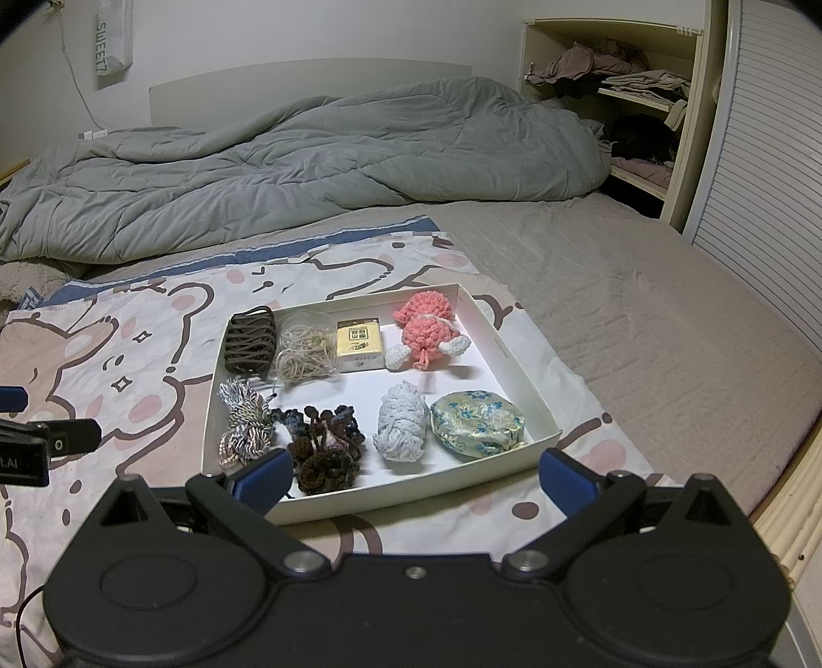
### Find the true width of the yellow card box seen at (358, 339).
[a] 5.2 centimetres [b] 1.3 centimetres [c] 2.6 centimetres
a

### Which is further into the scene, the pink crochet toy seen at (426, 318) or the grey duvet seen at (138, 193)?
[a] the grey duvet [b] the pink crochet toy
a

